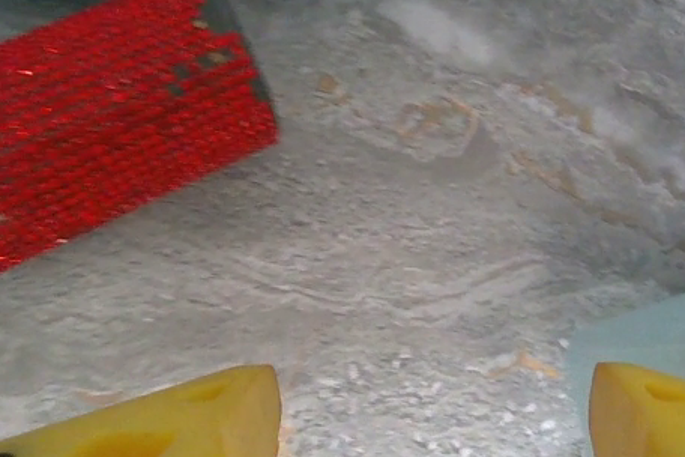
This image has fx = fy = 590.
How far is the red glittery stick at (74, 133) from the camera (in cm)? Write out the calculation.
Actual size ≈ 3.6 cm
Edges: (28, 33), (113, 217)
Apparent size = √((113 - 28)² + (217 - 33)²) = 203 px
Depth = focal length · actual size / apparent size = 590 · 3.6 / 203 = 10.5 cm
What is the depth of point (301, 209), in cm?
14.6
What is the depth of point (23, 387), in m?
0.128
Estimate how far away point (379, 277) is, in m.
0.151
